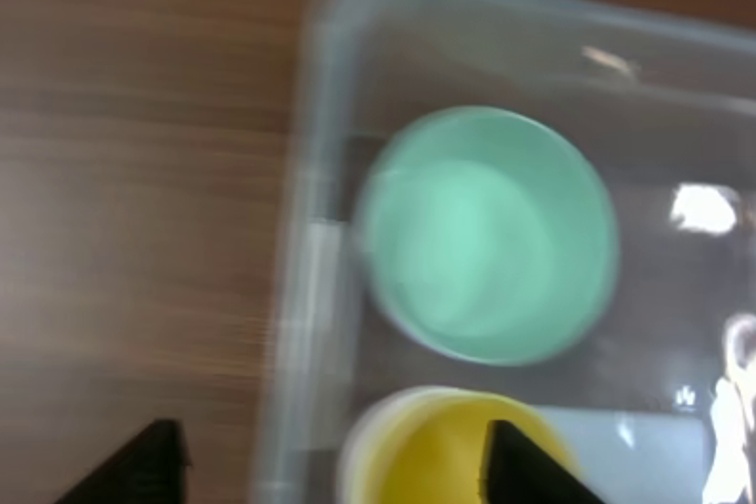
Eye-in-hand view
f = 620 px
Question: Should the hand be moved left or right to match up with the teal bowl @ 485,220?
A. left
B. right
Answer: B.

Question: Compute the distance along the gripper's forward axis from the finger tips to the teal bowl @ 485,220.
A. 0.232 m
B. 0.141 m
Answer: A.

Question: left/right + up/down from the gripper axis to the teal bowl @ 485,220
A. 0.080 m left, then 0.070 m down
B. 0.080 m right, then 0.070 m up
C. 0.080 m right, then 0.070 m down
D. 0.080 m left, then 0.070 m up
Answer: C.

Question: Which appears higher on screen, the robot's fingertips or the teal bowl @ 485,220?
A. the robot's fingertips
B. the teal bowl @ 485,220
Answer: B.

